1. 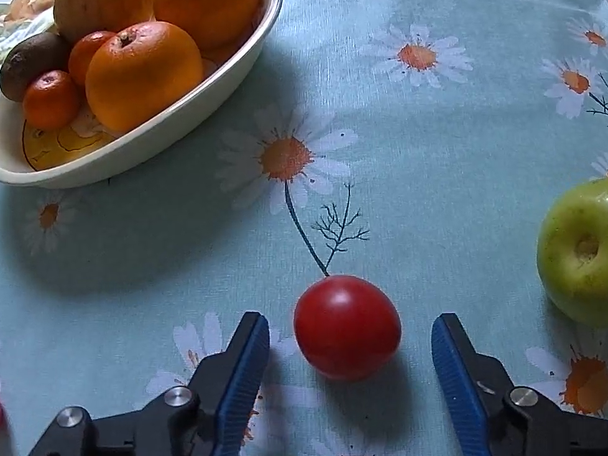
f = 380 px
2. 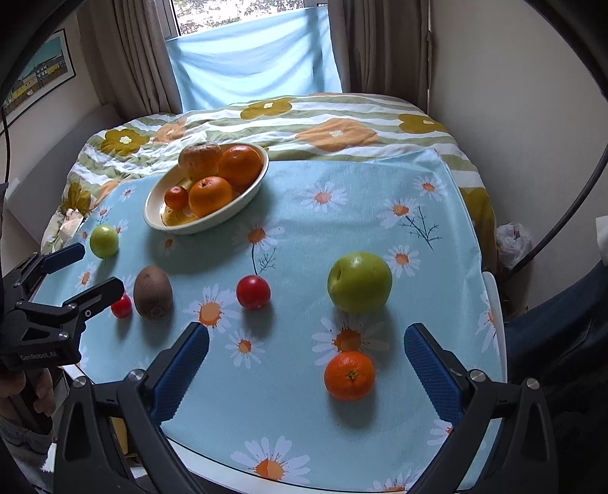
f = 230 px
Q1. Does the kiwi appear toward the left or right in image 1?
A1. left

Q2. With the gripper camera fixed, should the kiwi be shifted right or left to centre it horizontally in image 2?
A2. right

